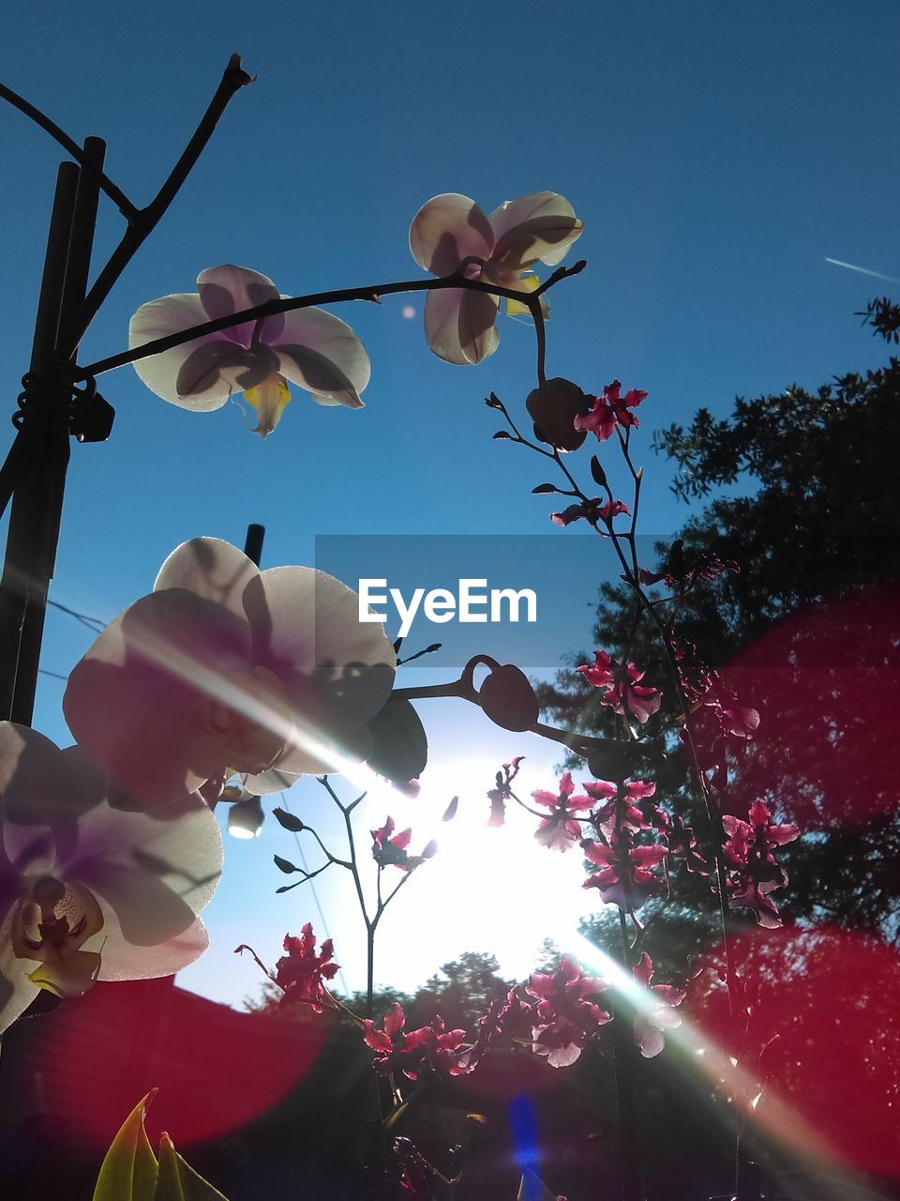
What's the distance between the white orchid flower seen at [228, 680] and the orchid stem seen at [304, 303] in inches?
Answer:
~5.6 inches
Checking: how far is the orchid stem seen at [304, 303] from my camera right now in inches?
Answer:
~14.7 inches
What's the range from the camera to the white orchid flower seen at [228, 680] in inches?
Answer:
~12.0 inches
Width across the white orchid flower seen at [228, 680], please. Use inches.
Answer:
~3.7 inches
